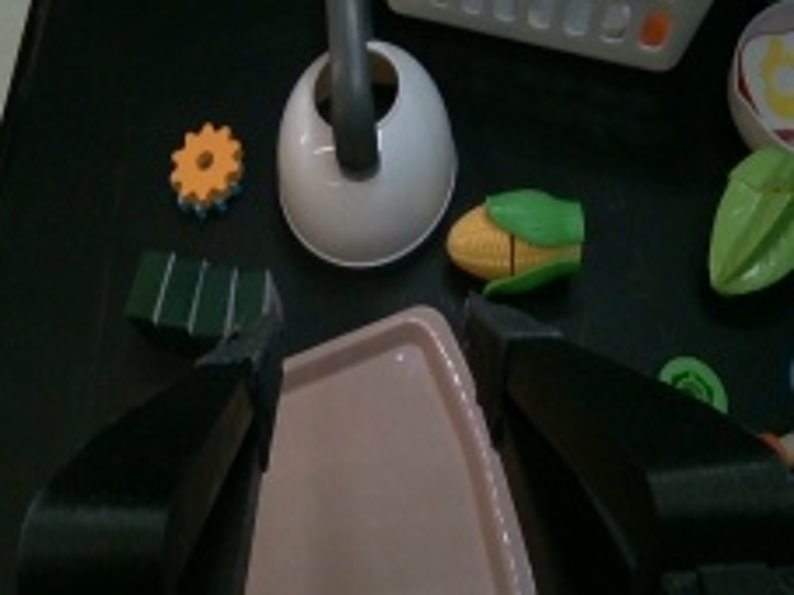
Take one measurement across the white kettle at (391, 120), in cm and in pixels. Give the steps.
Actual size ≈ 10.2 cm
Edge pixels: (293, 93), (448, 137)
Size in pixels = √((448 − 293)² + (137 − 93)²) = 161 px
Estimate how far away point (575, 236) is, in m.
0.320
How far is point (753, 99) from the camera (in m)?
0.339
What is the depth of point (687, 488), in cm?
7.2
